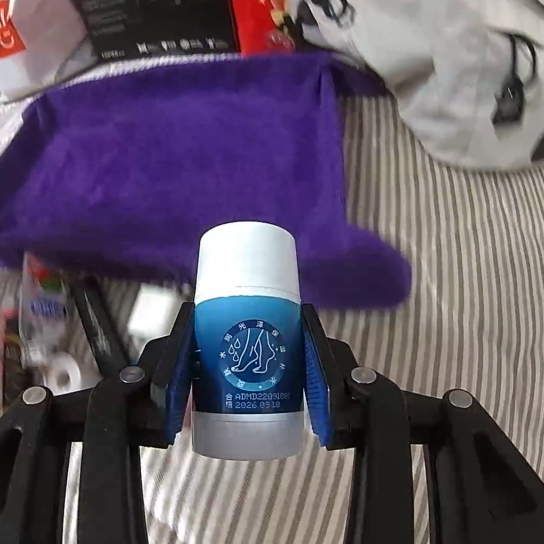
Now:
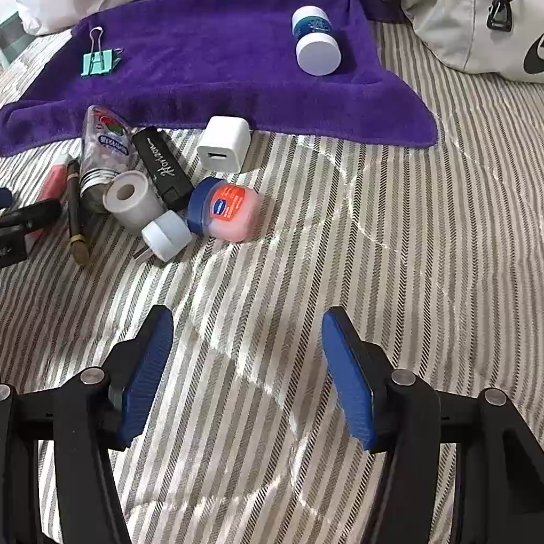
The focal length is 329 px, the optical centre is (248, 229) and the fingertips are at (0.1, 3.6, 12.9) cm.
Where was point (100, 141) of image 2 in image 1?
[33, 309]
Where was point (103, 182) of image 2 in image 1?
[42, 361]
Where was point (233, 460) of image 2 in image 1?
out of view
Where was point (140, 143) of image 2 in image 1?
[79, 297]
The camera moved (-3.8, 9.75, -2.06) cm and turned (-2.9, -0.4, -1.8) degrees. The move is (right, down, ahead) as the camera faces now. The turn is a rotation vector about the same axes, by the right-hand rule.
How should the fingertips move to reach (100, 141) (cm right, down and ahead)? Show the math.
In image 1: (33, 309)
Lens distortion: too large to triangulate
Depth ≈ 20.3 cm
Right of the camera ≈ -10.1 cm
Down from the camera ≈ -6.0 cm
Offset = (right, down, depth) - fingertips = (-10.1, -6.0, 20.3) - (0.1, 3.6, 12.9) = (-10.2, -9.6, 7.4) cm
Would closing now pinch that exact spot? no
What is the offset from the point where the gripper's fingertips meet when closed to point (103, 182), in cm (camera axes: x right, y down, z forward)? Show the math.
In image 1: (42, 361)
Lens distortion: too large to triangulate
Depth ≈ 19.0 cm
Right of the camera ≈ -9.0 cm
Down from the camera ≈ -2.9 cm
Offset = (right, down, depth) - fingertips = (-9.0, -2.9, 19.0) - (0.1, 3.6, 12.9) = (-9.1, -6.5, 6.1) cm
Would closing now pinch that exact spot? no
